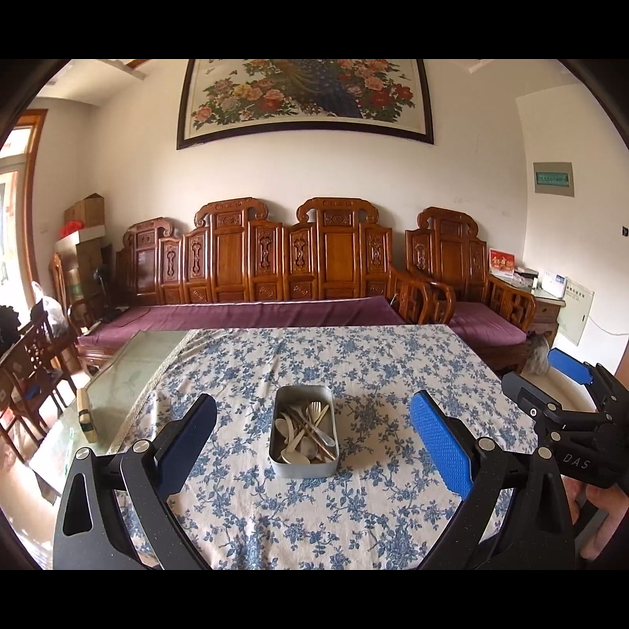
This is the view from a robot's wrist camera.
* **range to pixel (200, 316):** 130.1 cm
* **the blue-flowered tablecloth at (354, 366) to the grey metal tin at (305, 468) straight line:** 38.2 cm
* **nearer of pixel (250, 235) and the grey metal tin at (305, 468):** The grey metal tin at (305, 468)
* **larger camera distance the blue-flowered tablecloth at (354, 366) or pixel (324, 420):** The blue-flowered tablecloth at (354, 366)
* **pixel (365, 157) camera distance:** 128.6 cm
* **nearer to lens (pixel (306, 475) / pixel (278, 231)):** Pixel (306, 475)
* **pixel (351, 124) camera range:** 116.1 cm
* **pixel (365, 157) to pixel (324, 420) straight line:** 156.9 cm
